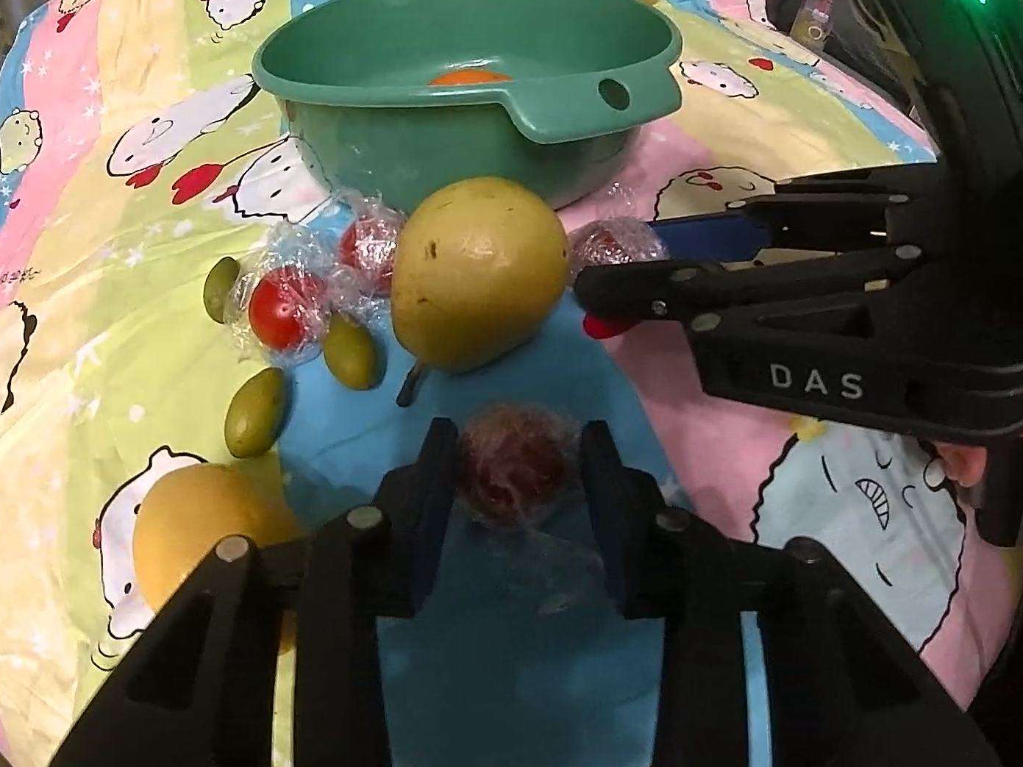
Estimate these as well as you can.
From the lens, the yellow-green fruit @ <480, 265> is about 12.4 cm away.
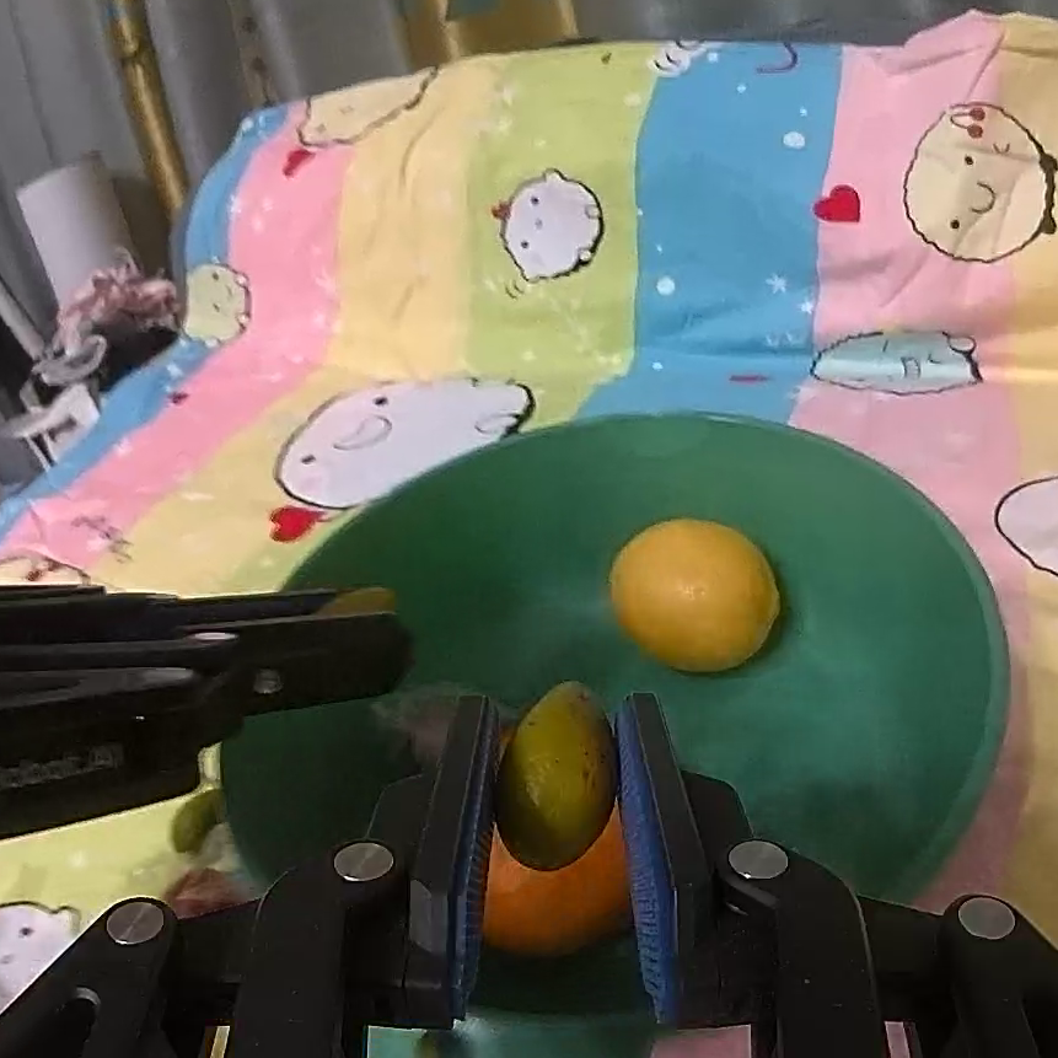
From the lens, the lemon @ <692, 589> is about 24.4 cm away.
